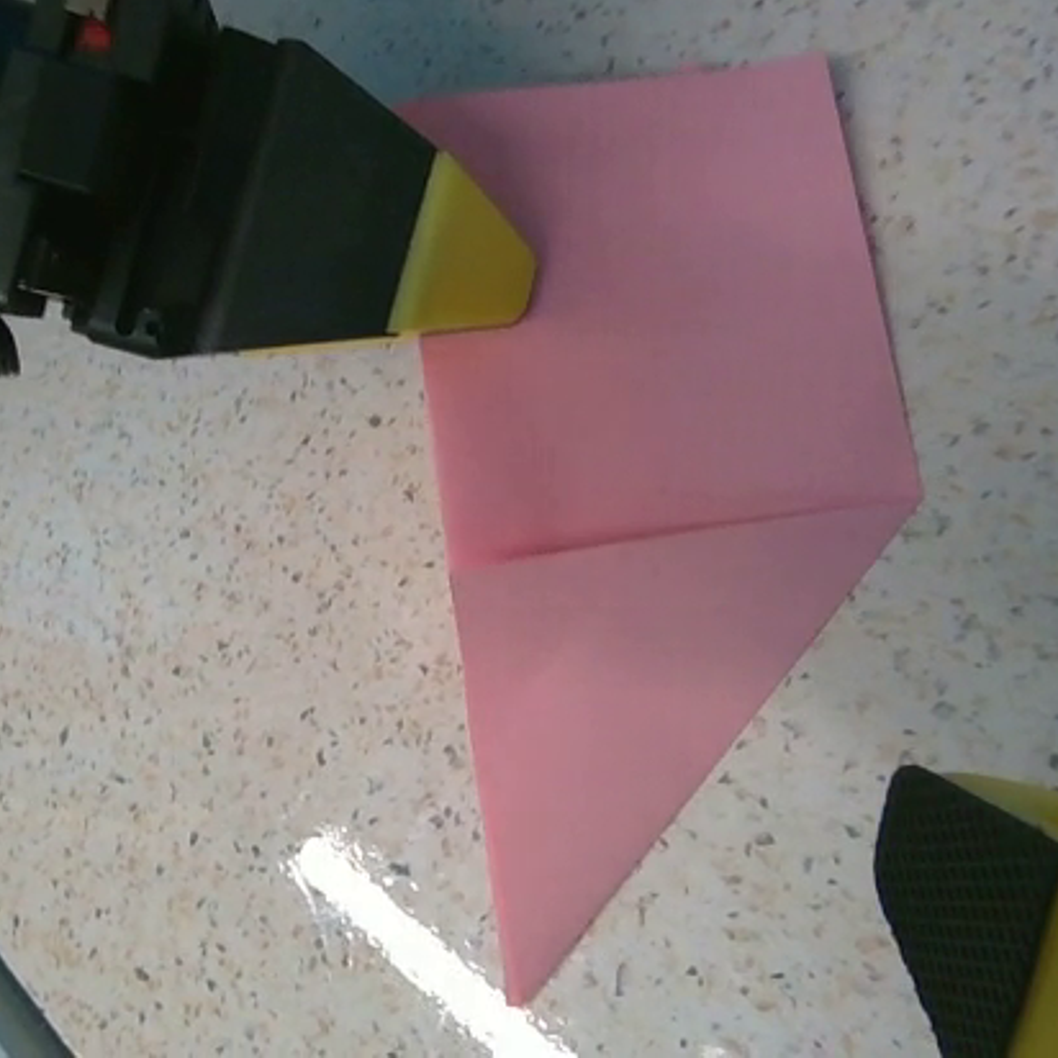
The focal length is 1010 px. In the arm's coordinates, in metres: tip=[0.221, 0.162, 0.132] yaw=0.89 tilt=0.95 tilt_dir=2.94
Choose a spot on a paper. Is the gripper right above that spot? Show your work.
Paper: pixel (676, 455)
Spot straight below the gripper: (754, 820)
Error right in the image ≈ -0.007 m
Error up in the image ≈ 0.074 m
Image right, in the arm's axes = (cos(yaw), sin(yaw)) = (cos(0.89), sin(0.89)) = (0.629, 0.777)
Image up, in the arm's axes = (-sin(yaw), cos(yaw)) = (-0.777, 0.629)
Move = error right * image right + error up * image up = -0.007 * (0.629, 0.777) + 0.074 * (-0.777, 0.629) = (-0.062, 0.041) m
Goal = tip + move = (0.221, 0.162) + (-0.062, 0.041) = (0.159, 0.203) m
Length of the move = sqrt((-0.062)^2 + 0.041^2) = 0.074 m
Lined up (within 0.02 m)? 0.074 >= 0.02, so no
